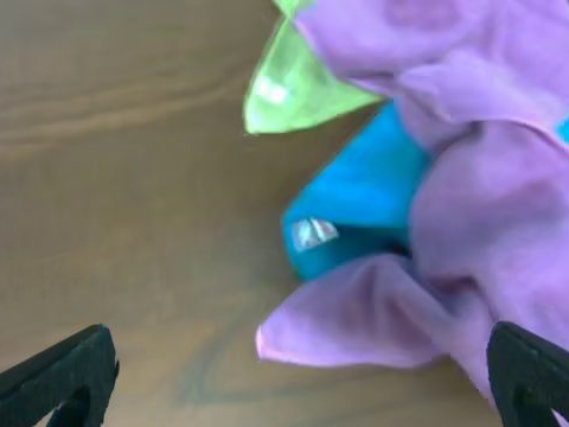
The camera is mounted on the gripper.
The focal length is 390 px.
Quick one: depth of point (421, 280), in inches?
8.3 in.

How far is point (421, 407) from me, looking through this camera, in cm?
23.6 cm.

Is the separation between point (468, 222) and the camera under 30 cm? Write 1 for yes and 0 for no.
1

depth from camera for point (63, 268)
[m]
0.280 m.

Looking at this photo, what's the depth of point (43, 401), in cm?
7.5 cm.

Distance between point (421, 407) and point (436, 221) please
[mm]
117 mm.

